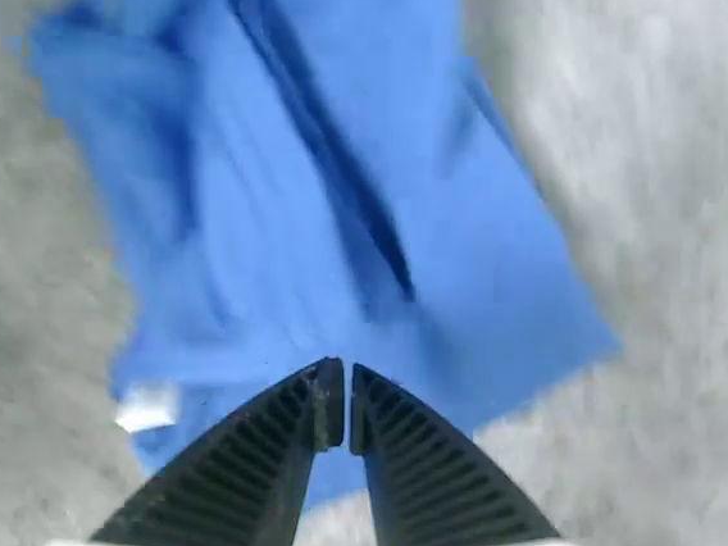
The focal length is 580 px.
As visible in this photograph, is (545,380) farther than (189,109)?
Yes

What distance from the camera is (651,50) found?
17.2 cm

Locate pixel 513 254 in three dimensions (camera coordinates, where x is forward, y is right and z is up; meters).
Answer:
(0.187, 0.049, 0.006)

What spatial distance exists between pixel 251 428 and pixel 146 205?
0.094m

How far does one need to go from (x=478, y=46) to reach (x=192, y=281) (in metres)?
0.112

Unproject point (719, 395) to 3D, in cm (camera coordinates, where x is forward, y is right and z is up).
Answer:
(20.6, 12.9, -4.4)

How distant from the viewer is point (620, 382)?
203 mm

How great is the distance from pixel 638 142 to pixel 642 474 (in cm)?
12.4

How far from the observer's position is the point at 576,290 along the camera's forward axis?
192 mm

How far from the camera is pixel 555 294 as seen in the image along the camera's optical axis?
19.2 centimetres

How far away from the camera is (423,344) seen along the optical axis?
0.195 m

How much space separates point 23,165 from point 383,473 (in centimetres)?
14.5

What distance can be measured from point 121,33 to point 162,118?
0.077 feet

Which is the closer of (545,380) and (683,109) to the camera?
(683,109)

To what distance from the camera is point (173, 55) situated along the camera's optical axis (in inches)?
6.46

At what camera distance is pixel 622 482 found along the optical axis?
216mm

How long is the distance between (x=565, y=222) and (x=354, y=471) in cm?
11.4

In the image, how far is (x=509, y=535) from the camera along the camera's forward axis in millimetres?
81

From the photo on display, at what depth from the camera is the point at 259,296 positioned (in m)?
0.187

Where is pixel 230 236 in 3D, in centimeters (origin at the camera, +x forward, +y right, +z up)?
(17.9, -4.1, 1.1)
